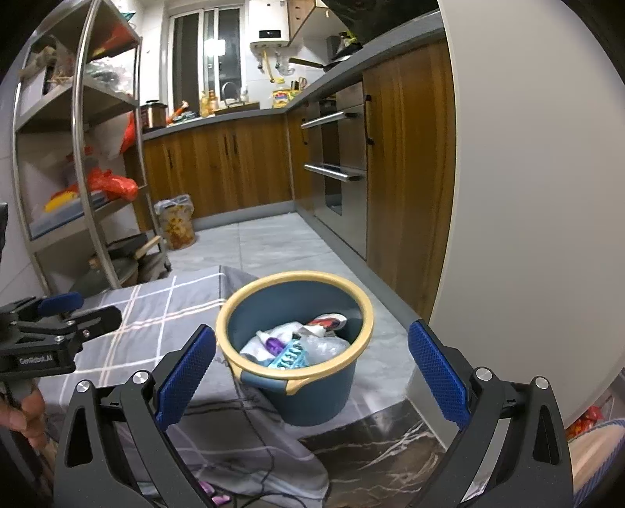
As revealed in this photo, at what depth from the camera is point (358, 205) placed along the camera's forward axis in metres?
0.788

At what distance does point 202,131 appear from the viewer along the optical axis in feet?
4.350

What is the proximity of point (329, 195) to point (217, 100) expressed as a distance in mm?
1657

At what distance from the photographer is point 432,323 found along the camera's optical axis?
14.43 inches

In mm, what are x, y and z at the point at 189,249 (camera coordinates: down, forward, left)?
(-53, 1338, 764)

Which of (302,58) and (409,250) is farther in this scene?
(302,58)

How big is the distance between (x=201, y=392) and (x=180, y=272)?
3.183ft

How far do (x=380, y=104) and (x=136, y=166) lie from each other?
1.628m

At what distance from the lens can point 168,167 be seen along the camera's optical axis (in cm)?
134.9

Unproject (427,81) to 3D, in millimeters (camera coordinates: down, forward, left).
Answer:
(-355, 344, -227)

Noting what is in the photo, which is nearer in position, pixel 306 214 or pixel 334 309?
pixel 334 309

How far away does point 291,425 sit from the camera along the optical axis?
423 millimetres

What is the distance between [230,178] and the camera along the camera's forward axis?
1535mm

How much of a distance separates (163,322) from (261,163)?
4.578ft

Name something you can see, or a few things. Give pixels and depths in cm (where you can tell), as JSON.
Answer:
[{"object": "white wall", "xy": [527, 195]}, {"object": "grey checked cloth", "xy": [156, 312], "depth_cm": 44.2}, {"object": "blue blister pack", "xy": [291, 358], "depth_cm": 38.5}]

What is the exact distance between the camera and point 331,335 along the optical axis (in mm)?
464

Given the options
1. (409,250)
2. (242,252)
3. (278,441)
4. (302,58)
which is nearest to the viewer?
(278,441)

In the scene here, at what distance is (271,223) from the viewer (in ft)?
5.302
